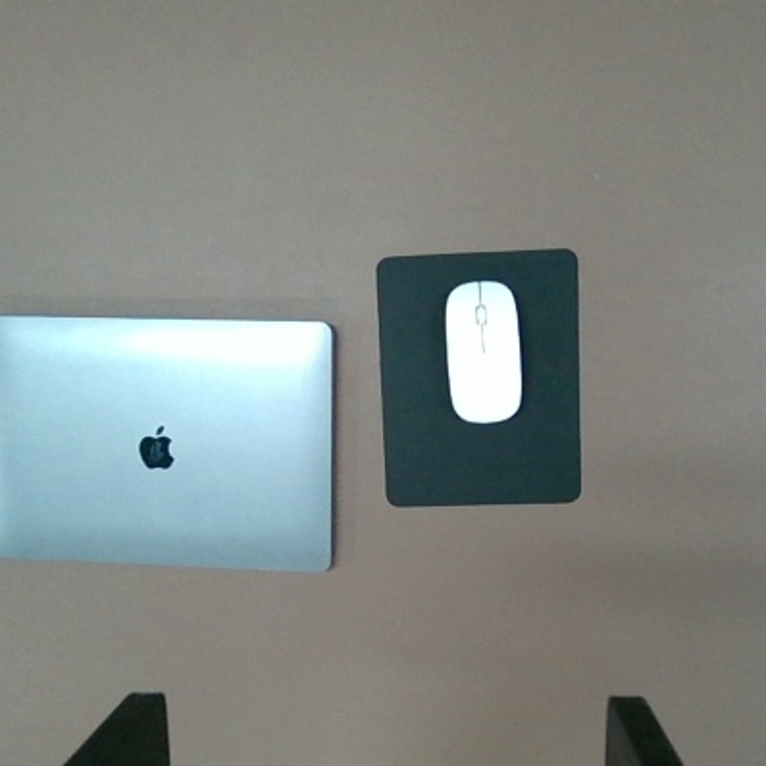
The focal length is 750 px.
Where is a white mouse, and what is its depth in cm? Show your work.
Position in the image: (480, 310)
Edge pixels: (480, 281), (487, 421)
Size in the image = sqrt((487 - 480)**2 + (421 - 281)**2) = 140 px
Actual size ~ 11.2 cm
Distance = focal length * actual size / size in the image = 750 * 11.2 / 140 = 60.0 cm
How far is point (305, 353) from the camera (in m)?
0.614
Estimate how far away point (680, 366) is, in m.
0.610
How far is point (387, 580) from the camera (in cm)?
64.6
